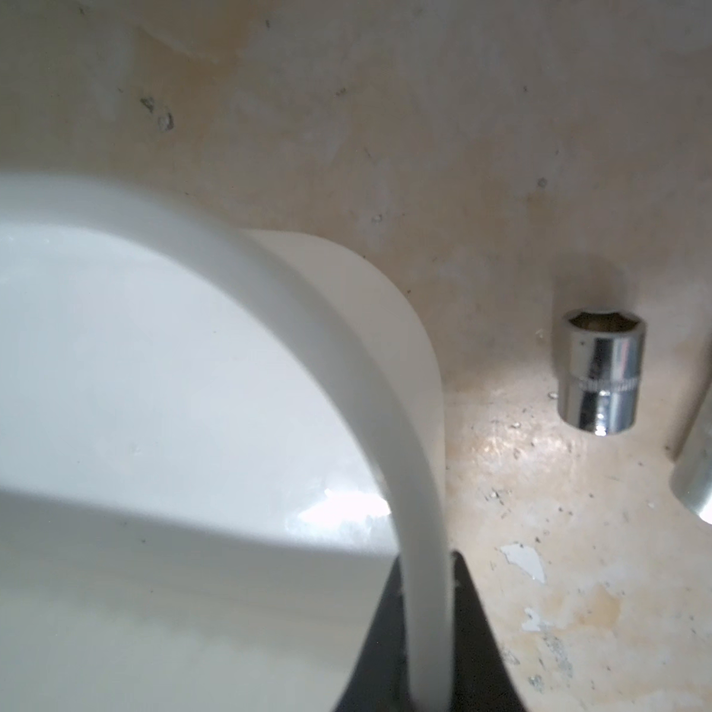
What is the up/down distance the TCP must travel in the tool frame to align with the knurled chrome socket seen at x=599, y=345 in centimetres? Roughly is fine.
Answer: 5 cm up
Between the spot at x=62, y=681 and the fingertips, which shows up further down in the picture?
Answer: The spot at x=62, y=681
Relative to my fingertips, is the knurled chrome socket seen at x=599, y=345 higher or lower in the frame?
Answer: Higher
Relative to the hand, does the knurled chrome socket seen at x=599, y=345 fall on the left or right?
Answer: Right
